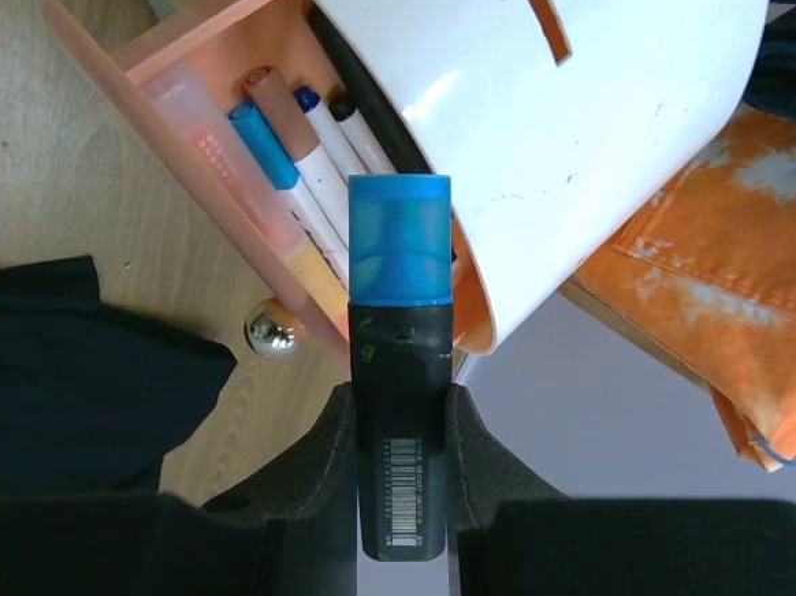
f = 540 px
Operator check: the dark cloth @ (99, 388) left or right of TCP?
Left, no doubt.
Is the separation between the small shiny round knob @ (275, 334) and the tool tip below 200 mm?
yes
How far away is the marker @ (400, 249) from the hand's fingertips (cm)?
Roughly 4.2 cm.
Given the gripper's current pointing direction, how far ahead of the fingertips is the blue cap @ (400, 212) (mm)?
Estimated 23 mm.
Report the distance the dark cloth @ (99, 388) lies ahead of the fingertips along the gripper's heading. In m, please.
About 0.129 m along the axis.
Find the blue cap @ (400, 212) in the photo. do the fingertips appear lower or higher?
The fingertips are lower in the photo.
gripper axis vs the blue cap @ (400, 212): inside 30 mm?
no
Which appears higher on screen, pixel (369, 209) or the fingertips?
Pixel (369, 209) is higher in the camera image.
